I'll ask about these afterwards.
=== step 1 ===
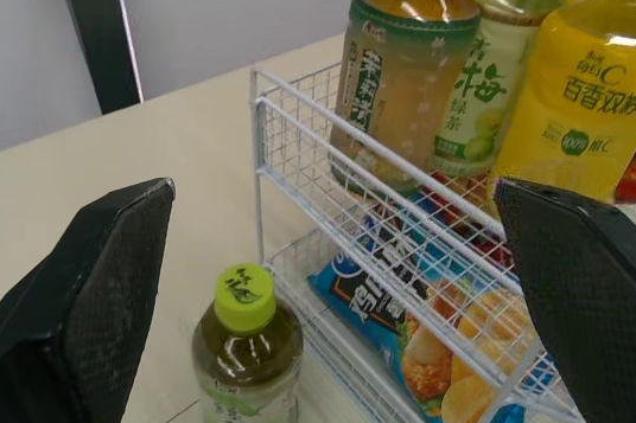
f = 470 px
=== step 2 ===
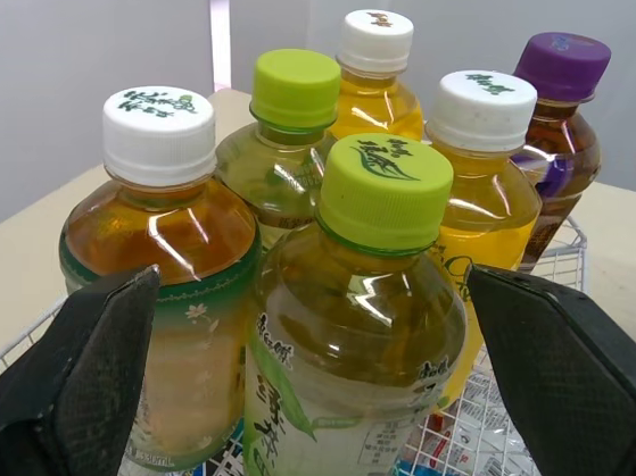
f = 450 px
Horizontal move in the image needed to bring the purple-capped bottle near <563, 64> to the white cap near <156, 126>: left.
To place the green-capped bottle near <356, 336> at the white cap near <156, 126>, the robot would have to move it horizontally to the left in the image.
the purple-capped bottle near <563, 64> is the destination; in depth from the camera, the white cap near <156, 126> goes farther
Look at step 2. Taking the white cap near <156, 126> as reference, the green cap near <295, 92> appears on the right side in the photo.
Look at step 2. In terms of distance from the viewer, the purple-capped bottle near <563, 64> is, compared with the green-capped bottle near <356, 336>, farther.
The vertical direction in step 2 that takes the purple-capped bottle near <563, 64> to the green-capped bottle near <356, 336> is down.
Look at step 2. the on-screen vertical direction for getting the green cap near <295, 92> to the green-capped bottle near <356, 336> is down
